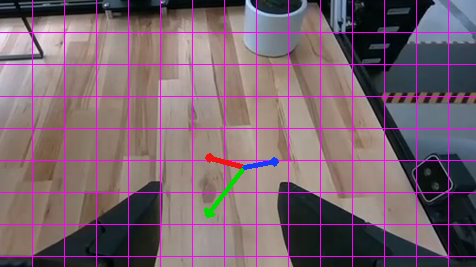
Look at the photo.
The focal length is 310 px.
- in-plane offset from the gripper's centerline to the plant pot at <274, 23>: right: 11 centimeters, then up: 7 centimeters
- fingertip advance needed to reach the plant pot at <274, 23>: 41 centimeters
